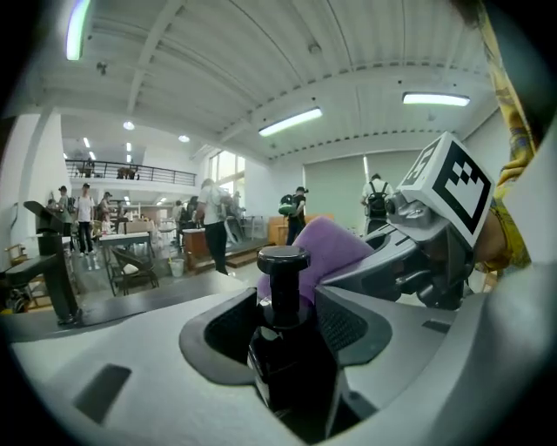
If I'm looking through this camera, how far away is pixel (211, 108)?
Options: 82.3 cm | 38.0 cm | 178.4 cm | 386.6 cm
178.4 cm
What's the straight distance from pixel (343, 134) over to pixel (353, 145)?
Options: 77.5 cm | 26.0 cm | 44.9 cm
44.9 cm
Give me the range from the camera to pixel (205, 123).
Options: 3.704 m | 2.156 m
2.156 m
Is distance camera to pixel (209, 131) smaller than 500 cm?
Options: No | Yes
Yes
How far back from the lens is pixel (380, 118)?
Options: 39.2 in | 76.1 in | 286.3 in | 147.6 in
76.1 in
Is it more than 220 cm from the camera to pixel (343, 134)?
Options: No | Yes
Yes
